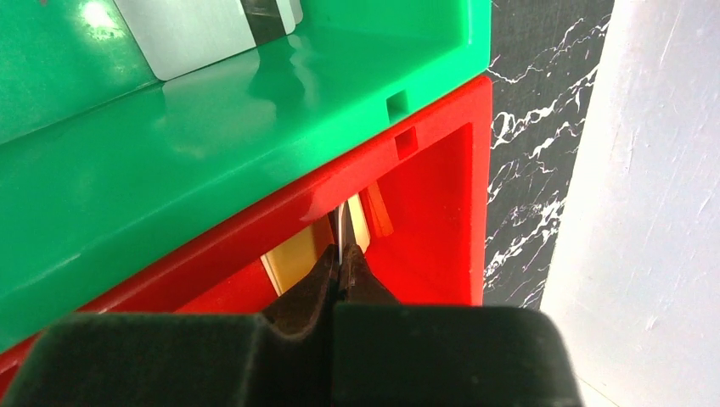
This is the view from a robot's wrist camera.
Farther one, the spot at pixel column 581, row 119 or the spot at pixel column 297, row 36? Answer in JSON. -> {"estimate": "spot at pixel column 581, row 119"}
Let me know the depth of the spot at pixel column 132, row 189. Answer in centimeters. Answer in JSON. -> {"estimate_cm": 6.9}
State how much farther from the camera the spot at pixel column 578, row 84 is than the spot at pixel column 266, row 135. Answer in centimeters. Answer in JSON. -> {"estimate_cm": 22.7}
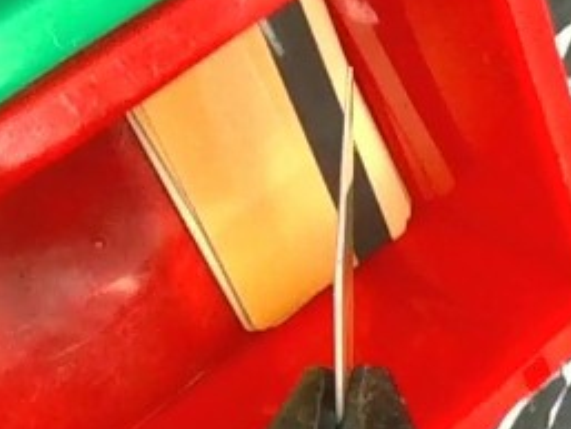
Farther one, the spot at pixel column 127, row 294 or the spot at pixel column 536, row 163? Answer in JSON. -> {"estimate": "spot at pixel column 127, row 294"}
Let me know the depth of the spot at pixel column 407, row 38. Answer in centimeters. Answer in JSON. -> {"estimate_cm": 22.2}
State how much farther from the camera the spot at pixel column 12, row 303 is than the spot at pixel column 525, row 47. Answer in centimeters. Answer in JSON. -> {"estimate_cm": 4.4}
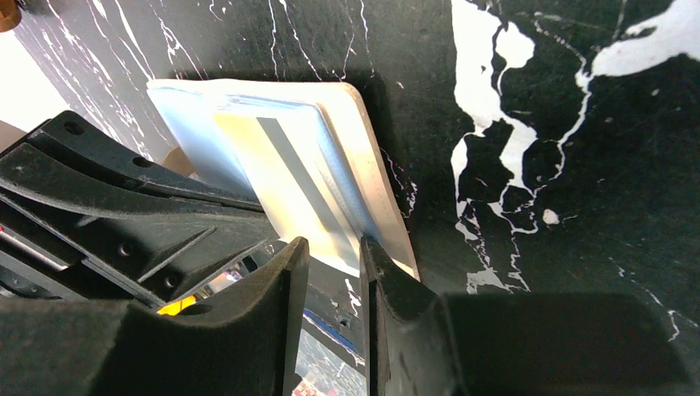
Farther one, the spot at pixel column 611, row 191 or the spot at pixel column 522, row 303? Answer in JSON. -> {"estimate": "spot at pixel column 611, row 191"}
Let me know the depth of the spot at pixel column 436, row 17. Answer in centimeters. Answer in JSON. -> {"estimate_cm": 7.7}
State how much farther from the camera the spot at pixel column 27, row 73 is than the spot at pixel column 182, row 73. Answer in centimeters. Answer in JSON. -> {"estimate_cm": 28.9}
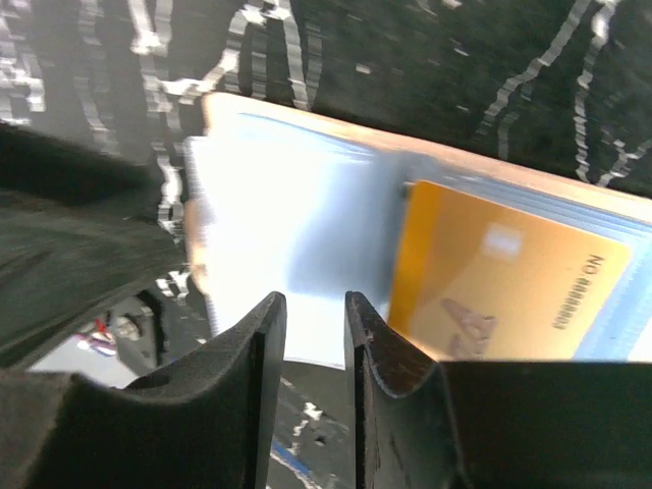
Farther one, the spot at pixel column 52, row 181 or the spot at pixel column 106, row 72? Answer in JSON. -> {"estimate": "spot at pixel column 106, row 72"}
Let me know the depth of the spot at pixel column 115, row 340. Answer in centimeters. Answer in JSON. -> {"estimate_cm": 34.5}
State how much farther from the camera the spot at pixel column 258, row 247 is than the spot at pixel column 483, row 265. Answer in centimeters. Answer in JSON. -> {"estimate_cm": 4.8}
